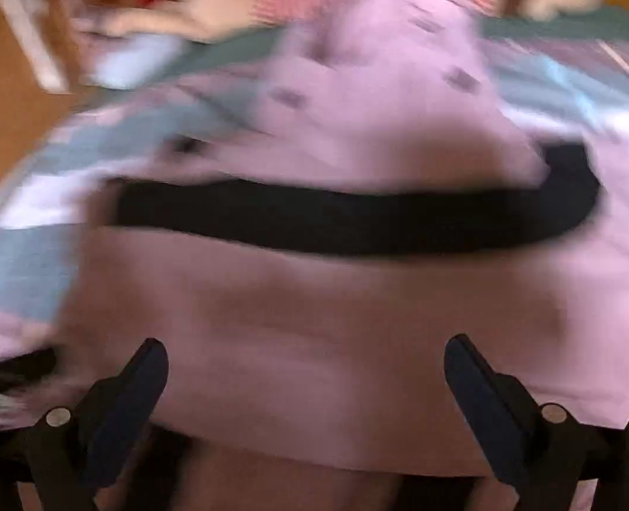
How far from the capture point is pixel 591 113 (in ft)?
0.999

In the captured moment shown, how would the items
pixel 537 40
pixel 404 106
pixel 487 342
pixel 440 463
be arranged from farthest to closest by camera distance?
1. pixel 537 40
2. pixel 404 106
3. pixel 487 342
4. pixel 440 463

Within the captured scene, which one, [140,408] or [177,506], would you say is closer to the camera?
[140,408]

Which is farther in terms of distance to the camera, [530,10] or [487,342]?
[530,10]

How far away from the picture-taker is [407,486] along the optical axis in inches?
5.88

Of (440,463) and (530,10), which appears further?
(530,10)

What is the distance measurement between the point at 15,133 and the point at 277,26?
2.270 feet

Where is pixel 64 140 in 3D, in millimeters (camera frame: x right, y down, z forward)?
(-570, -258, 651)

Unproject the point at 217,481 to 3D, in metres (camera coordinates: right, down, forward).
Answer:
(-0.054, 0.128, 0.171)

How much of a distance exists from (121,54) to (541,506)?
1.015 m

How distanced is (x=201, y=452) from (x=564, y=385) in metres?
0.209

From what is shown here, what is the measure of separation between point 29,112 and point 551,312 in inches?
38.82

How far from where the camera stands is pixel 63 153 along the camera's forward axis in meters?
0.606

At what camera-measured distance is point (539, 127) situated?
0.297 meters

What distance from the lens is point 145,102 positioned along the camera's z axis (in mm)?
647

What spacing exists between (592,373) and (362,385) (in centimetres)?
13.4

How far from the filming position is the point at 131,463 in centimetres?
18.0

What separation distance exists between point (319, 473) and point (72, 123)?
92.4 cm

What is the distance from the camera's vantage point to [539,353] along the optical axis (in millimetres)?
167

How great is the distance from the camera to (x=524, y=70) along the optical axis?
0.381 m

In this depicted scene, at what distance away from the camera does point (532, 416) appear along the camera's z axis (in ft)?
0.221

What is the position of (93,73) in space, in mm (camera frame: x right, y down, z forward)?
(-599, -489, 754)

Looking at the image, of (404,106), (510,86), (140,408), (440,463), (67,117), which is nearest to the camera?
(140,408)
